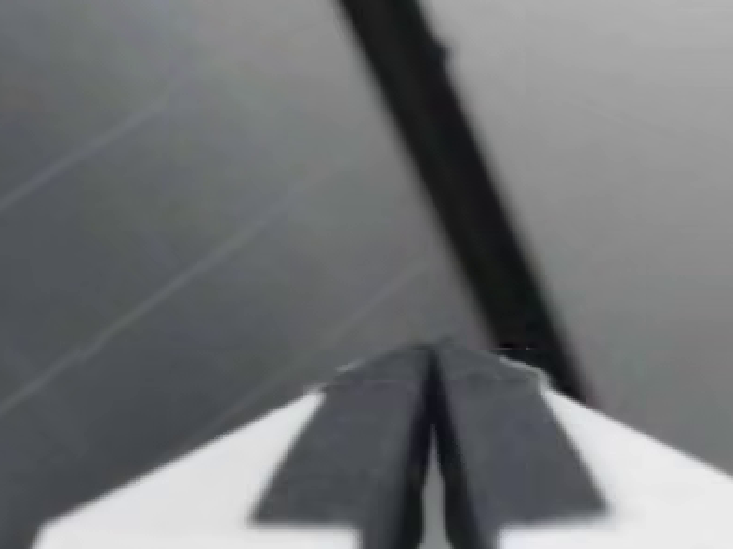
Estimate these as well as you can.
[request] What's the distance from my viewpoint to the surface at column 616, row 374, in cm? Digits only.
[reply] 46.8
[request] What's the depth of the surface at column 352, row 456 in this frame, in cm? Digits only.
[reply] 8.2
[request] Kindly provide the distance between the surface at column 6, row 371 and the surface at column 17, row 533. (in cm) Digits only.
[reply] 4.9
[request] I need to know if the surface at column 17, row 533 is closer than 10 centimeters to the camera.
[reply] nope
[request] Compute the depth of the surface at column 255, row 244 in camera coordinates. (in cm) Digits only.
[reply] 36.7
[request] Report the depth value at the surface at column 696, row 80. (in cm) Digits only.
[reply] 44.6
